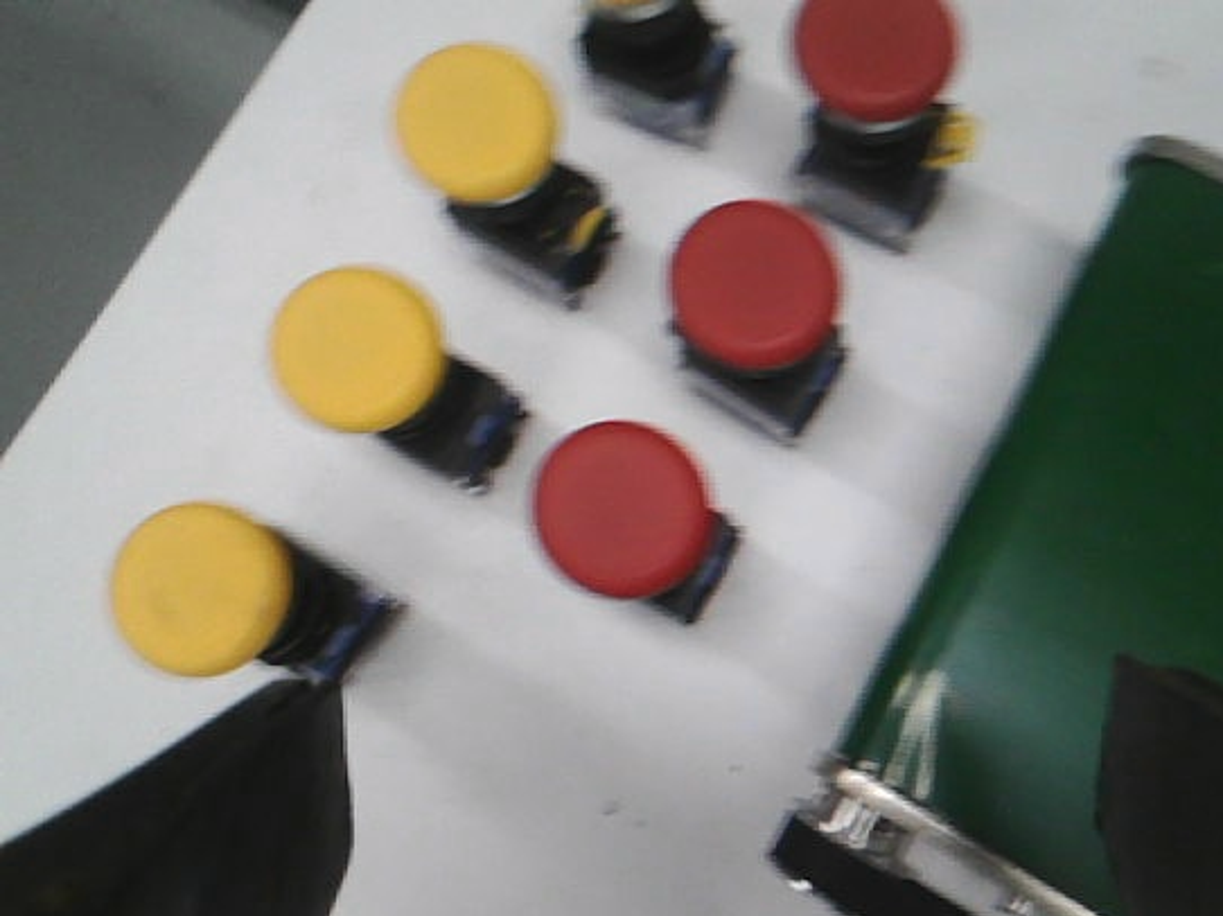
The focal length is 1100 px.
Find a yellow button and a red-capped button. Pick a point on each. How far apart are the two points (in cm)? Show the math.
Yellow button: pixel (204, 574), depth ≈ 23.3 cm
Red-capped button: pixel (619, 501), depth ≈ 22.6 cm
Offset across the image ≈ 8.9 cm
Depth offset = 23.3 - 22.6 = 0.7 cm
Total distance = √(offset across the image² + depth offset²) = √(8.9² + 0.7²) = 8.9 cm
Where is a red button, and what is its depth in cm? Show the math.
Position in the image: (754, 269)
Opposite edges: (754, 201), (754, 373)
Size in pixels = 373 - 201 = 172 px
Actual size ≈ 3.7 cm
Distance from the camera = focal length × actual size / size in pixels = 1100 × 3.7 / 172 = 23.7 cm
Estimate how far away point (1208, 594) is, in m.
0.222
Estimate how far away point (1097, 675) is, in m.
0.220
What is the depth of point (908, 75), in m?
0.240
